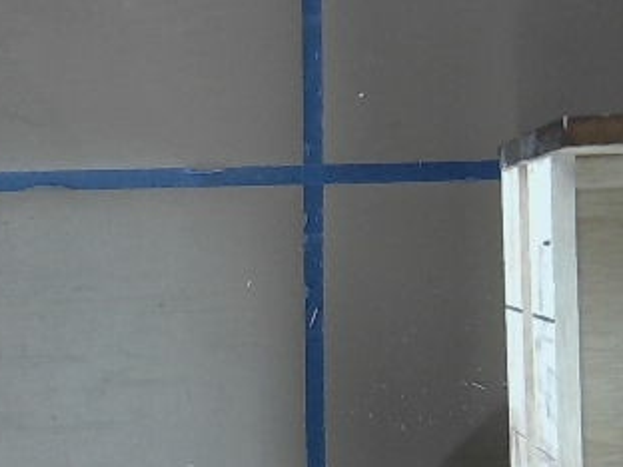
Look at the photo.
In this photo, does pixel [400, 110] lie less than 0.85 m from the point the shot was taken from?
Yes
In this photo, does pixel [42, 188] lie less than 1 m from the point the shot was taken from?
Yes
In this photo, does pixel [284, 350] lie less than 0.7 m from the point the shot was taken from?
Yes
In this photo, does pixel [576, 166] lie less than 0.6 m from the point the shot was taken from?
Yes
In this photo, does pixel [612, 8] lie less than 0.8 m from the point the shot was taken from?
Yes
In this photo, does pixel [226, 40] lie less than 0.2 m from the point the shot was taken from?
No
